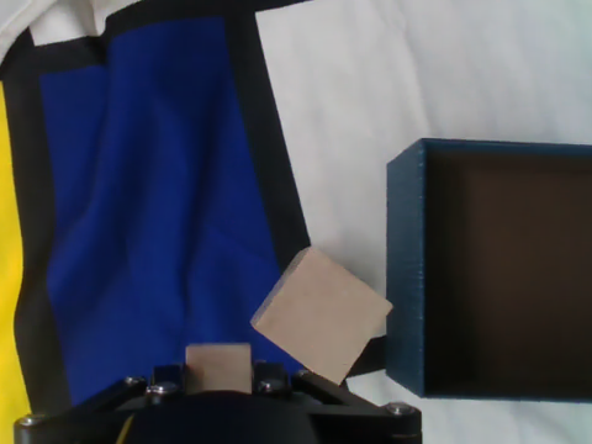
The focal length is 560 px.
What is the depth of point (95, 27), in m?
0.406
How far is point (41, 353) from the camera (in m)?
0.379
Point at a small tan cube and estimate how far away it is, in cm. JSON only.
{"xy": [321, 313], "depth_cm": 32.6}
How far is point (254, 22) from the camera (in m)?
0.407
